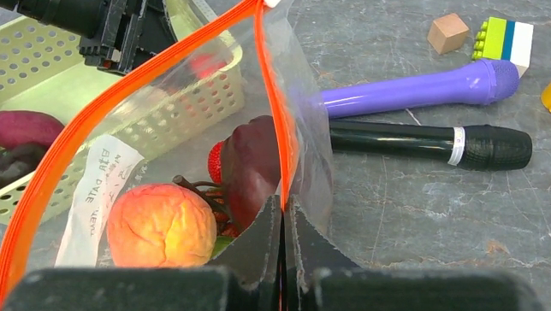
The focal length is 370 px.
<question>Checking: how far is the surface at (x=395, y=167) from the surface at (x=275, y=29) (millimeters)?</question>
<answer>252</answer>
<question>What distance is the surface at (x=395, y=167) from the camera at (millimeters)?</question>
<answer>378</answer>
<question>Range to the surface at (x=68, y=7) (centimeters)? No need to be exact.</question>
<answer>29</answer>
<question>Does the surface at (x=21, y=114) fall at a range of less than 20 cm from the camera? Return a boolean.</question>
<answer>false</answer>
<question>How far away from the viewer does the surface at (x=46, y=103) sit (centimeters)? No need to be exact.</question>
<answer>46</answer>
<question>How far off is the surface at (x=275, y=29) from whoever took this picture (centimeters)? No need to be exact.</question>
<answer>17</answer>
